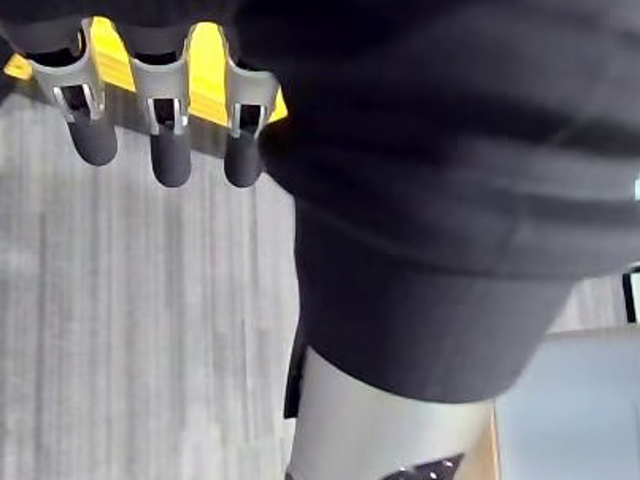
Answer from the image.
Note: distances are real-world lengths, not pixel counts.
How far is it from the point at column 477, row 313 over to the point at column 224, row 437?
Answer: The distance from the point at column 477, row 313 to the point at column 224, row 437 is 71.9 centimetres.
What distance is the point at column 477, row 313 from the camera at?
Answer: From the lens, the point at column 477, row 313 is about 6.7 centimetres away.
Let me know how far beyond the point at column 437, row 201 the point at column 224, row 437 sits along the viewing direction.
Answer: The front-to-back separation from the point at column 437, row 201 back to the point at column 224, row 437 is 64.9 centimetres.
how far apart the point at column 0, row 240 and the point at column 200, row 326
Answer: The 3D distance between the point at column 0, row 240 and the point at column 200, row 326 comes to 29.5 centimetres.
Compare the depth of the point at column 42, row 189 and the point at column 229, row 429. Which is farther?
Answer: Of the point at column 42, row 189 and the point at column 229, row 429, the more distant from the viewpoint is the point at column 229, row 429.
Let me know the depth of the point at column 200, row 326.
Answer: Looking through the camera, the point at column 200, row 326 is about 70.2 centimetres away.
